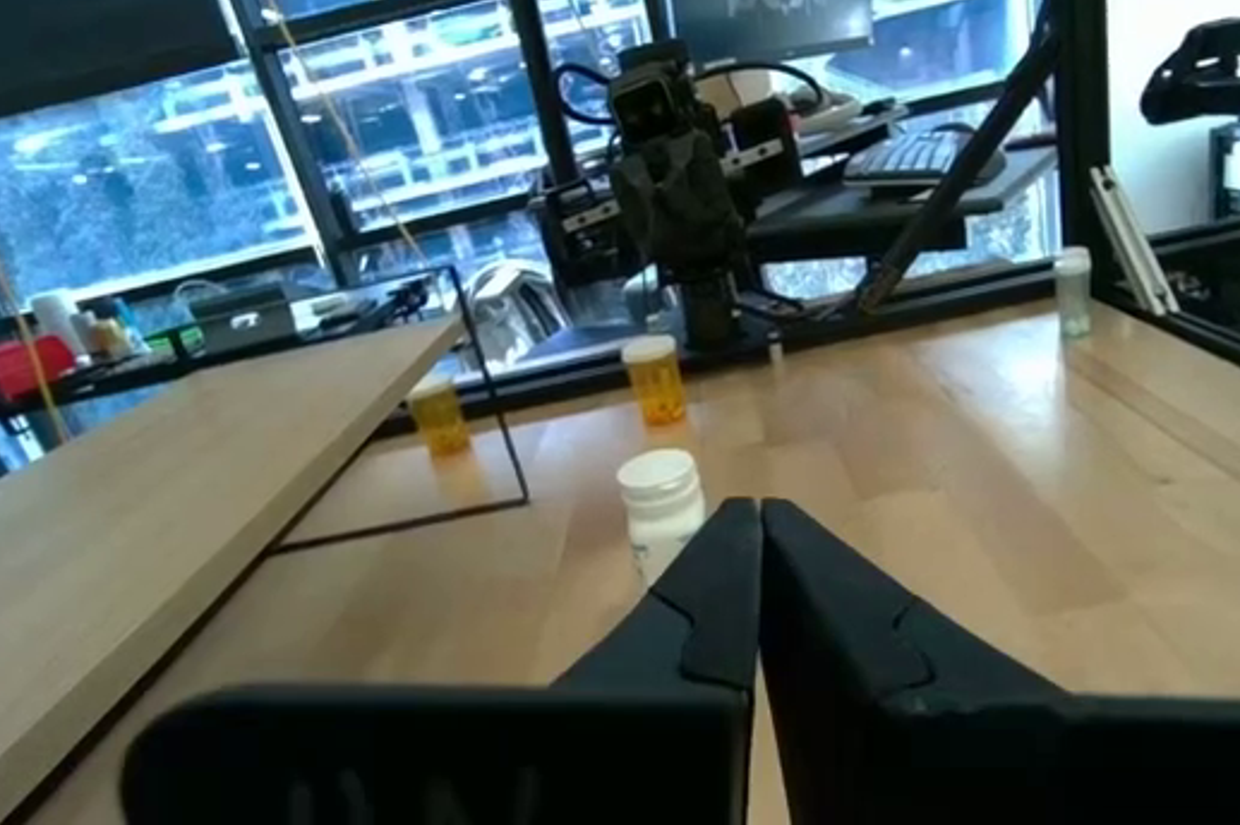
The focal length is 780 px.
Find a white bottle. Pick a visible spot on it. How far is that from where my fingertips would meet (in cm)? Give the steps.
Where the fingertips would meet: pixel (760, 536), depth ≈ 11.0 cm
White bottle: pixel (658, 476), depth ≈ 38.9 cm
Ahead = object depth − fingertip depth = 38.9 − 11.0 = 27.9 cm
Right of the fingertips ≈ -2.5 cm
Down from the fingertips ≈ 1.9 cm
Total distance = √(ahead² + right² + down²) = √(27.9² + (-2.5)² + 1.9²) = 28.1 cm
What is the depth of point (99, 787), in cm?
36.6
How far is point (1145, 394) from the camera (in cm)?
49.7
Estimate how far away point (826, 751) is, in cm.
7.1
